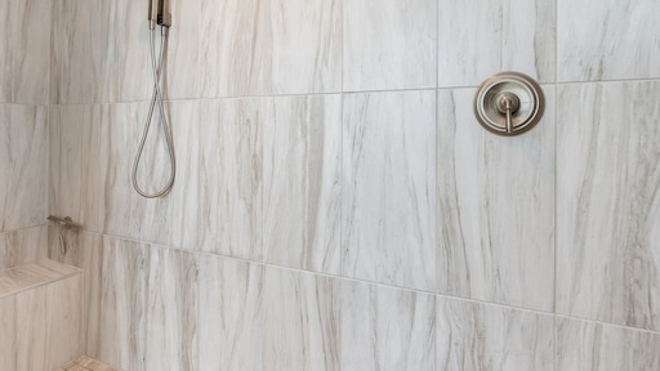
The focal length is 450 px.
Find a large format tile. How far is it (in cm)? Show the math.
Position in the image: (632, 204)
Edges: (629, 83), (637, 325)
Span in pixels = sqrt((637 - 629)**2 + (325 - 83)**2) = 242 px
Physical span ~ 61.9 cm
Distance from the camera = focal length * physical span / span in pixels = 450 * 61.9 / 242 = 115.1 cm
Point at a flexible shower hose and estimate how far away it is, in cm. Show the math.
Position in the image: (163, 112)
Edges: (152, 197), (163, 26)
Span in pixels = sqrt((163 - 152)**2 + (197 - 26)**2) = 171 px
Physical span ~ 69.1 cm
Distance from the camera = focal length * physical span / span in pixels = 450 * 69.1 / 171 = 181.8 cm
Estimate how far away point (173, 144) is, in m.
1.796
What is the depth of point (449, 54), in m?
1.334
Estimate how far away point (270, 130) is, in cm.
160.0
